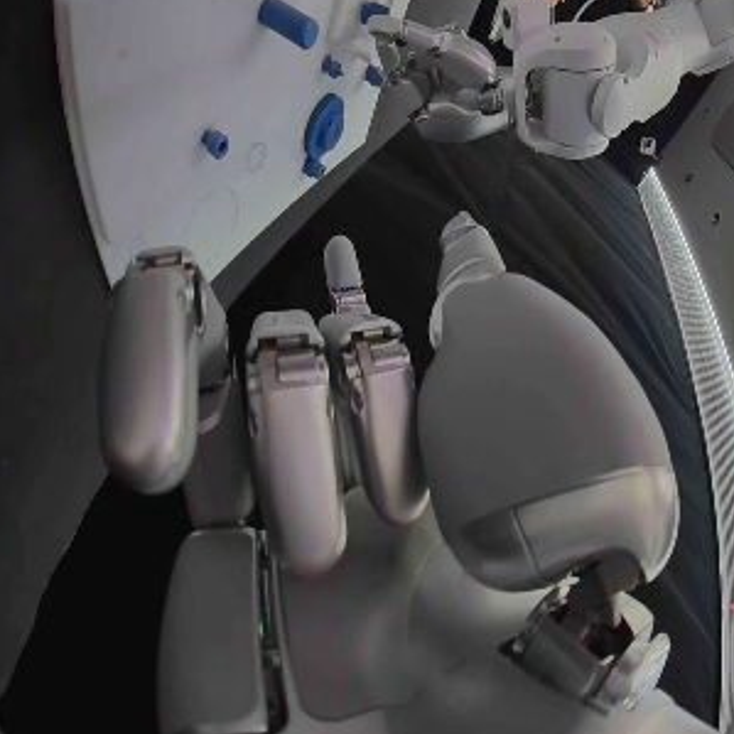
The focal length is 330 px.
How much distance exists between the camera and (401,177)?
0.982 m

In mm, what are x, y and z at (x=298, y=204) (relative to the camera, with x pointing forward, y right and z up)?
(377, -87, 151)

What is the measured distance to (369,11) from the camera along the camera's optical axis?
8.81 inches

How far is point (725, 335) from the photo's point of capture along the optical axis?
1.068 m

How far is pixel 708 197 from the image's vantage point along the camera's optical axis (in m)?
1.381

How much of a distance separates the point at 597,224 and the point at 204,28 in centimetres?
206.3

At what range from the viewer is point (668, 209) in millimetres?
1845

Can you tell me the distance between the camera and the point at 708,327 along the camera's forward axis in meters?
1.186

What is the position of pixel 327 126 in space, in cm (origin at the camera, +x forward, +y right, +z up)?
(29.1, -4.6, 18.6)

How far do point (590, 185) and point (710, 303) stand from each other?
3.462ft

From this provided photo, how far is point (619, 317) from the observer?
119.1 centimetres

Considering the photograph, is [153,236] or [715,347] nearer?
[153,236]

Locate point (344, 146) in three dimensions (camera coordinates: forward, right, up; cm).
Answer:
(38.9, -3.6, 22.5)

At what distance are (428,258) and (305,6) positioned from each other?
2.452ft

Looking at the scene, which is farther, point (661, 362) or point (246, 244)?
point (661, 362)

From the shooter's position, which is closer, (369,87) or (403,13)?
(403,13)

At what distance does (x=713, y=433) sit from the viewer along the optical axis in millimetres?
954

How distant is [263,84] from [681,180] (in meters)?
3.363

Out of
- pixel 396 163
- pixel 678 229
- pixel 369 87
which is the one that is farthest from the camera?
pixel 678 229

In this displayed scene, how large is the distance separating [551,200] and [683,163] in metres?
2.058

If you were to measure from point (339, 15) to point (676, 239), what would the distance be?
2.803 meters

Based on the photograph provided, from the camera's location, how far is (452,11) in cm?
42.1

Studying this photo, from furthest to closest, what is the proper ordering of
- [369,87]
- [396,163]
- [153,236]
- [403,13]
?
1. [396,163]
2. [369,87]
3. [403,13]
4. [153,236]
